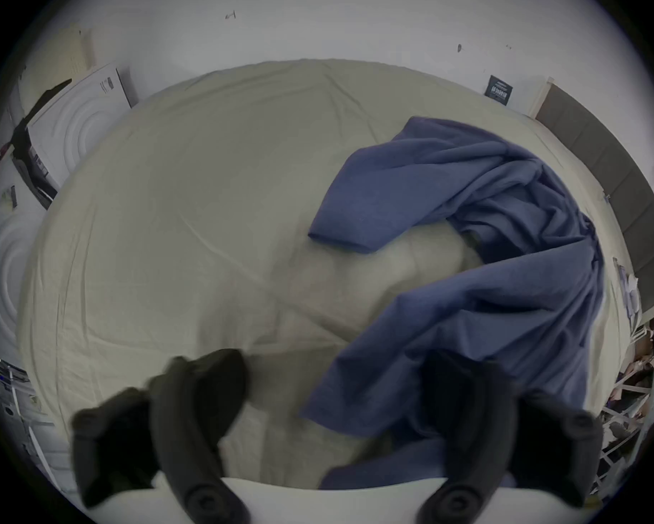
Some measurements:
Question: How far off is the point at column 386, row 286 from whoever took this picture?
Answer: 4.7 in

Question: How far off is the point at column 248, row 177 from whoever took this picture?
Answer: 6.1 in

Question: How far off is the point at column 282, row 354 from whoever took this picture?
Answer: 4.0 in

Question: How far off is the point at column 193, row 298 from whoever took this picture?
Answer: 4.4 in

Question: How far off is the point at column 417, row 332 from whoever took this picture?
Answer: 3.7 in

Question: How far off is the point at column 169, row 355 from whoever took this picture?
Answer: 3.7 in

